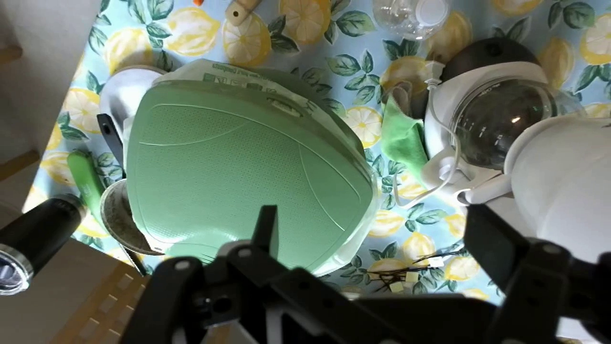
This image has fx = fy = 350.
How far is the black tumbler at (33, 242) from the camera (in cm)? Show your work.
True span ≈ 8.3 cm
Edge pixels: (10, 223), (52, 258)
Apparent span = √((52 - 10)² + (258 - 223)²) = 55 px
Distance = focal length · true span / apparent span = 350 · 8.3 / 55 = 52.8 cm
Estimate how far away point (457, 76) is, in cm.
50.7
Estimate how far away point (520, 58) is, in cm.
49.8
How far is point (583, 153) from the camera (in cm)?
28.7
